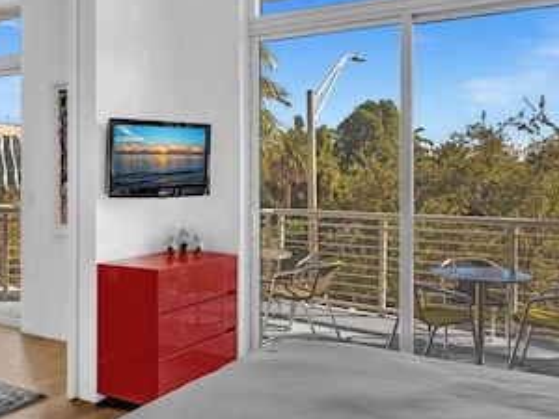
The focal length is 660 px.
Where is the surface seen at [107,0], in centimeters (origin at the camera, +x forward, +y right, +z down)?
(364, -99, -120)

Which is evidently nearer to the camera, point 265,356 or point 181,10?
point 265,356

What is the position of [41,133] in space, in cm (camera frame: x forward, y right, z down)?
(490, -186, -60)

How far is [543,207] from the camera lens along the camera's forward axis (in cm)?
363

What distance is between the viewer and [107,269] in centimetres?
358

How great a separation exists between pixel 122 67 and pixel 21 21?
182 cm

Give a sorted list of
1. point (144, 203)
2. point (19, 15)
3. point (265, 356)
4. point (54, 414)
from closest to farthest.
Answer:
point (265, 356)
point (54, 414)
point (144, 203)
point (19, 15)

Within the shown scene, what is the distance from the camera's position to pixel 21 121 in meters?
5.05

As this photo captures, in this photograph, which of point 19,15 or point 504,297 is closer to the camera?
point 504,297

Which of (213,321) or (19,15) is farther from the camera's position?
(19,15)

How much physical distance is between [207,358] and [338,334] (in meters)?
0.84

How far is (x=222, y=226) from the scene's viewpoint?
4.25m

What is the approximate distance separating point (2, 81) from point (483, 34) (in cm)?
388

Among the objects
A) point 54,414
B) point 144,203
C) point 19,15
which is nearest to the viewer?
point 54,414

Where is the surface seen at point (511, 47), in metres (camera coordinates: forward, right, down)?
(3.65, 1.18, -0.85)

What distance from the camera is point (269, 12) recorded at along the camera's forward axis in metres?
4.20

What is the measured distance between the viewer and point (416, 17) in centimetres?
384

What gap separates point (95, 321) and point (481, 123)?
237 centimetres

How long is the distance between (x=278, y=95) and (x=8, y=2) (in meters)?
2.60

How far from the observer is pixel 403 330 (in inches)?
155

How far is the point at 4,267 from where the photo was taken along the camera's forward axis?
221 inches

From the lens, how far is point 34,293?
199 inches

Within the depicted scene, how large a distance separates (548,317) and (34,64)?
3.93 m
